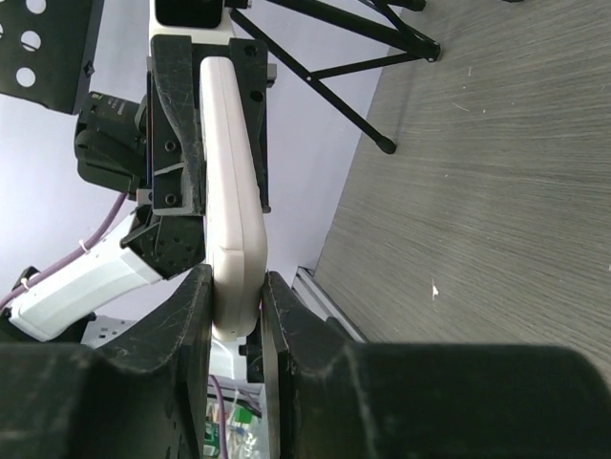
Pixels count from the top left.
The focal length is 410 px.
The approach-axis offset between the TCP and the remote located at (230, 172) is 2.7 cm.
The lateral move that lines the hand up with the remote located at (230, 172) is 0.3 cm left.
